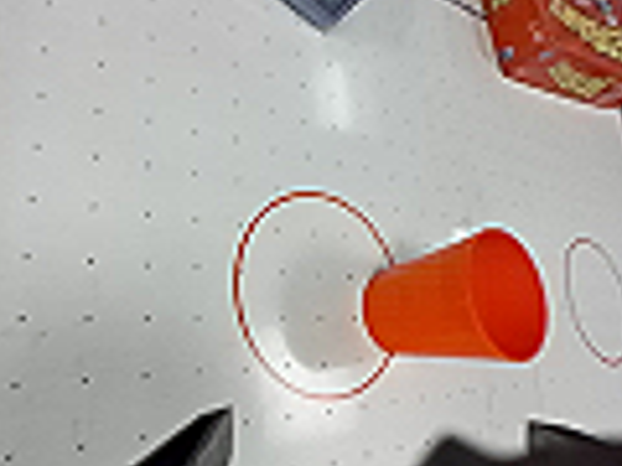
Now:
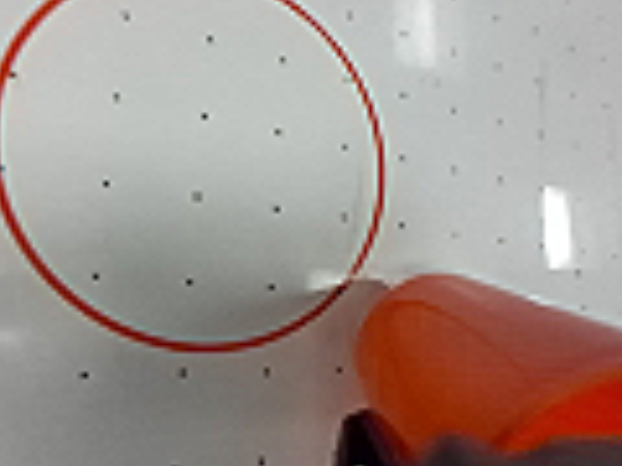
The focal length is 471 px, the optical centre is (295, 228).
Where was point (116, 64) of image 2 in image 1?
[278, 256]
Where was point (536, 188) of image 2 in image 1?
hidden
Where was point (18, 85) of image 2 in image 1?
[242, 276]
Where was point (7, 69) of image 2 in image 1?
[238, 267]
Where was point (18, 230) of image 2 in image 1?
[253, 348]
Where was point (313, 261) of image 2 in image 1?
[374, 344]
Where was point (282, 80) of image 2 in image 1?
[347, 248]
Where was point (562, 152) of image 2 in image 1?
hidden
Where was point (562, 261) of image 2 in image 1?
hidden
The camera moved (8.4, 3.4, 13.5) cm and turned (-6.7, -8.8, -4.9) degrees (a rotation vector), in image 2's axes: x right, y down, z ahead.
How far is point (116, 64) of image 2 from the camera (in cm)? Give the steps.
Match in image 1: (278, 256)
Lens distortion: small
Corrected for the turn = (278, 256) rotated by (6.7, 8.8, 4.9) degrees = (351, 202)
Shift in x = 351 - 116 = 235 px
Pixels from centre = 351 - 295 = 56 px
Depth = (focal length · move right - pixels from centre · move ahead) / shift = (471 · 8.4 - 56 · 13.5) / 235 = (3956.4 - 756) / 235 = 3200.4 / 235 = 13.6 cm
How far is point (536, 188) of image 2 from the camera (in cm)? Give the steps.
Match in image 1: hidden, so can't triangulate
Depth by eye ≈ 20.9 cm
